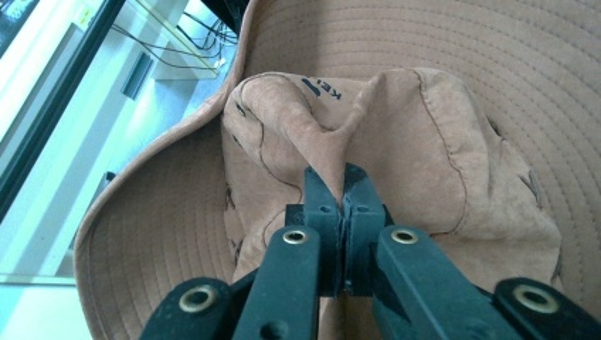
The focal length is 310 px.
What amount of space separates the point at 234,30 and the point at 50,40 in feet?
2.250

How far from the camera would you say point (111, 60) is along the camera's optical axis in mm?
1252

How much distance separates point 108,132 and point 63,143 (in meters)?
0.174

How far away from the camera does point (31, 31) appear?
1.053m

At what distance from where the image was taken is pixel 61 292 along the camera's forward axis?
47.75 inches

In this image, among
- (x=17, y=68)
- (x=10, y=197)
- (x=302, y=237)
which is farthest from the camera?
(x=17, y=68)

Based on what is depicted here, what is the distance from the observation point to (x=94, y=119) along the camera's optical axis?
49.14 inches

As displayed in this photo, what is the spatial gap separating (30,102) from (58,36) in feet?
0.844

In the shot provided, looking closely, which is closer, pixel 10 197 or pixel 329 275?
pixel 329 275

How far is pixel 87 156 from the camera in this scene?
4.103 feet

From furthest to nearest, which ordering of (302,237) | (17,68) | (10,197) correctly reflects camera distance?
1. (17,68)
2. (10,197)
3. (302,237)

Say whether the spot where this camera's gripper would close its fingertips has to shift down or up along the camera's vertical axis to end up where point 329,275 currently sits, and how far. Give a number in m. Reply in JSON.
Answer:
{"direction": "down", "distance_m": 0.021}

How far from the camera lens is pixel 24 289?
43.79 inches

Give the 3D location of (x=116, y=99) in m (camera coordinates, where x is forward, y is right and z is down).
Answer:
(1.306, -0.785, -0.301)

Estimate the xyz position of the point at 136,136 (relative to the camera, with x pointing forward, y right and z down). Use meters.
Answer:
(1.852, -0.991, -0.203)

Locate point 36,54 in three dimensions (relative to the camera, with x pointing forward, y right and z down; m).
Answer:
(1.059, -0.917, -0.402)

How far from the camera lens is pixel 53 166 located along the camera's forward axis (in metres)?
1.153

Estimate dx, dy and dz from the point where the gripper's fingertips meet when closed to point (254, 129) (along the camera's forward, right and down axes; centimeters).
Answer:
(2.4, -3.0, -2.6)

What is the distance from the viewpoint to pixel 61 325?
1229 mm

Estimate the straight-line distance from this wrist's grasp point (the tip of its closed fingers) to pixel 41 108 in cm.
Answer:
103.9

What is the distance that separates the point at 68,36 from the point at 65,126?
0.331 meters

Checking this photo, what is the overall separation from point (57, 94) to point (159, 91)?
112.8 cm

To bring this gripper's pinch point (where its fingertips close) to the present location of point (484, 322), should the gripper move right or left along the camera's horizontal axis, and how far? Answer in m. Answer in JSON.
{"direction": "right", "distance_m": 0.020}

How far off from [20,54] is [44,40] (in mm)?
88

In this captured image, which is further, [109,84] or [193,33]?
[193,33]

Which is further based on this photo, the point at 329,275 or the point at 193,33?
the point at 193,33

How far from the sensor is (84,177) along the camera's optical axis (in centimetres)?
125.4
